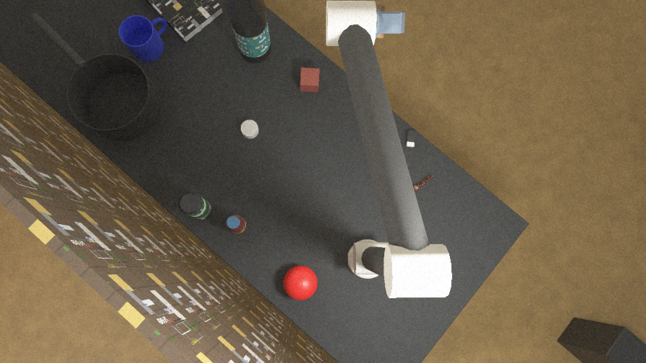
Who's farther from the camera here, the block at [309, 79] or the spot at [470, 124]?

the spot at [470, 124]

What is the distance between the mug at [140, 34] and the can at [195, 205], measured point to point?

1.8 feet

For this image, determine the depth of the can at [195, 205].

3.8 feet

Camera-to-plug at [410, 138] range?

4.3 feet

